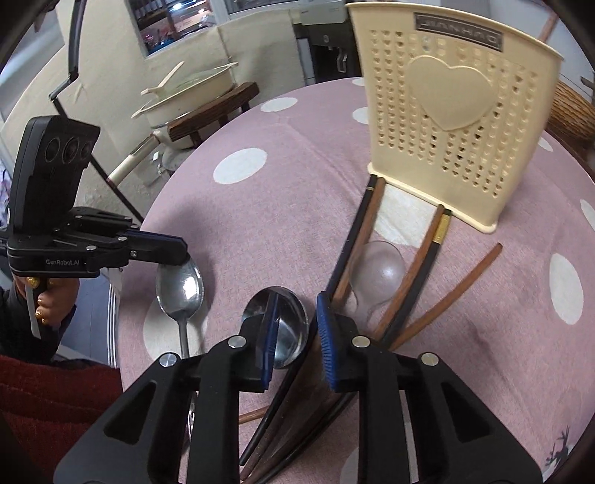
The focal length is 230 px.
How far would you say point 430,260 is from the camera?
13.4 centimetres

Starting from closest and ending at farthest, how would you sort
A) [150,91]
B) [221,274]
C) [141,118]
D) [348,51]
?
[221,274], [150,91], [348,51], [141,118]

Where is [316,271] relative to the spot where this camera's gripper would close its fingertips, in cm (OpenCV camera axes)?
(1.1, -1.5, 2.6)

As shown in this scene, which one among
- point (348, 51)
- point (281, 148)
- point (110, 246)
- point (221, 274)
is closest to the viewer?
point (110, 246)

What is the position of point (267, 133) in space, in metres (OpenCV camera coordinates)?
(-0.043, -0.150, 0.296)

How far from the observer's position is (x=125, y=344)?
0.143 metres

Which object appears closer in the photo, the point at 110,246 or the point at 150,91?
the point at 110,246

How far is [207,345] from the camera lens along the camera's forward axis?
13.6 cm

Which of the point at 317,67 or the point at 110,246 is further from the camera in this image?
the point at 317,67

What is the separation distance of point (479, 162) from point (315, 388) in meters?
0.177

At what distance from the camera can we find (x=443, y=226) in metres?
0.148

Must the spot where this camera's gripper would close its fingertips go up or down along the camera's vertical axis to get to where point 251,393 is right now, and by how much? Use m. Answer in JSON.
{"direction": "down", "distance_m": 0.055}

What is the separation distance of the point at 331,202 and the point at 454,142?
0.112 metres

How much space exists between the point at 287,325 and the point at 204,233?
128 mm

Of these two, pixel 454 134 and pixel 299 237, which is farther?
pixel 299 237

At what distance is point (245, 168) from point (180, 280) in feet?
0.496

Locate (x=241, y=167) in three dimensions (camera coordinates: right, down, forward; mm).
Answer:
(-67, -86, 254)

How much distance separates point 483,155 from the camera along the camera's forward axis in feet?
0.350

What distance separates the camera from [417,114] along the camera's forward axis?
126 mm

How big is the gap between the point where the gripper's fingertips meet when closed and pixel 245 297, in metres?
0.045

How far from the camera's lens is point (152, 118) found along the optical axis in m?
0.452

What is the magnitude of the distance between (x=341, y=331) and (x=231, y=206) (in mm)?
168

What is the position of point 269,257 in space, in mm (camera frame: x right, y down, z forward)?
(-22, 13, 170)

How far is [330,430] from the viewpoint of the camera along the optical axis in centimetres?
9.3

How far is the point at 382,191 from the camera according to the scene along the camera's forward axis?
184 millimetres

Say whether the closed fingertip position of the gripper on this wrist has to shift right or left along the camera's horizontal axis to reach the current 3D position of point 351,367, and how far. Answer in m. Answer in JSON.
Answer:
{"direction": "right", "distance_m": 0.017}

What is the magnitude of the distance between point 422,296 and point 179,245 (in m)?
0.170
